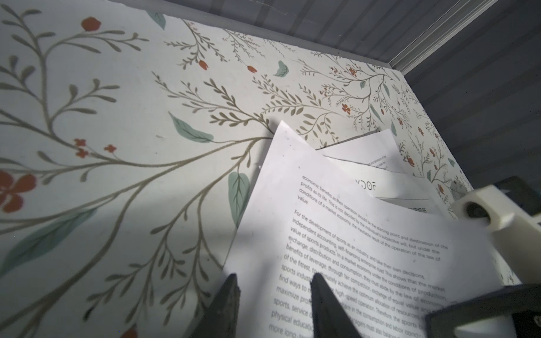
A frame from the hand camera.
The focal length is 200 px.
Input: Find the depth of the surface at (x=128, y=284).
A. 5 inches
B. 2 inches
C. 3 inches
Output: C
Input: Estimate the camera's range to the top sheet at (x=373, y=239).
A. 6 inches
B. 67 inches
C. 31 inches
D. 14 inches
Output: A
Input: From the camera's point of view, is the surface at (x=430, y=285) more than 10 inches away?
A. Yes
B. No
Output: B
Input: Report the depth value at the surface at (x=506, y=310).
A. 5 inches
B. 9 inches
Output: A
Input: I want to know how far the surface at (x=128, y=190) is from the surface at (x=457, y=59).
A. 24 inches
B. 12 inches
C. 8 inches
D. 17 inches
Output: A
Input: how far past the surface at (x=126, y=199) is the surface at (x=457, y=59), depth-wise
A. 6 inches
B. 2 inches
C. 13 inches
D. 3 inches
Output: C
